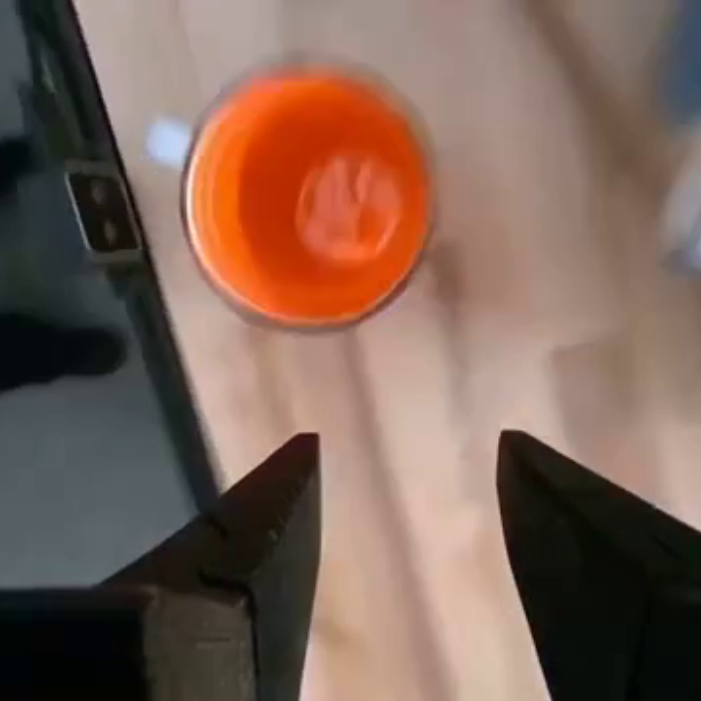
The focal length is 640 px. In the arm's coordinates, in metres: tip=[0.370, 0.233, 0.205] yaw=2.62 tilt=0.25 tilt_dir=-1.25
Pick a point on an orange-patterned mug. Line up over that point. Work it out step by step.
Orange-patterned mug: at (302, 158)
Where the gripper would land: (457, 310)
Offset right in the image ≈ -0.051 m
Offset up in the image ≈ 0.063 m
Image right, in the arm's axes = (cos(yaw), sin(yaw)) = (cos(2.62), sin(2.62)) = (-0.867, 0.498)
Image up, in the arm's axes = (-sin(yaw), cos(yaw)) = (-0.498, -0.867)
Move = offset right × image right + offset up × image up = -0.051 × (-0.867, 0.498) + 0.063 × (-0.498, -0.867) = (0.013, -0.080) m
Target = tip + move = (0.370, 0.233) + (0.013, -0.080) = (0.383, 0.153) m
Length of the move = √(0.013² + (-0.080)²) = 0.081 m
Lined up already (within 0.02 m)? 0.081 ≥ 0.02, so no
